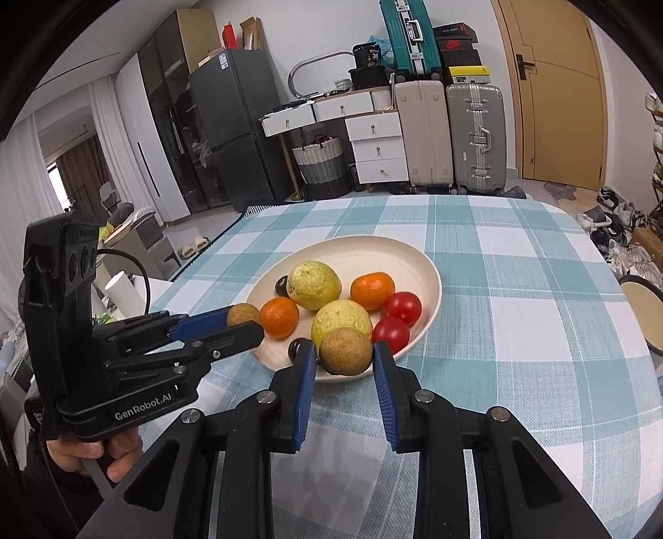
The red tomatoes at (403, 308) is how far from the camera? [m] No need to be exact. Format: JSON
=> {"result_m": 0.2}
closer to camera: the spot at (396, 300) or the spot at (425, 152)? Format: JSON
=> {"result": "spot at (396, 300)"}
Need to know how much deeper the spot at (235, 194) is than the spot at (487, 111). [m] No need to be exact. Format: JSON
=> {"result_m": 1.1}
In terms of depth, which comes first from the camera: the spot at (257, 196) or the spot at (425, 116)? Format: JSON
=> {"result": "spot at (425, 116)"}
Depth to the spot at (441, 154), please. [m] No need to be exact. Format: JSON
=> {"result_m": 1.3}
Can you measure the spot at (487, 111) to the red tomatoes at (403, 308)? [m] No need to be exact. Format: JSON
=> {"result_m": 1.5}
Compute the norm of the vector from the spot at (425, 116) to the spot at (441, 154). [m] No need to be exact. Format: JSON
=> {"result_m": 0.3}
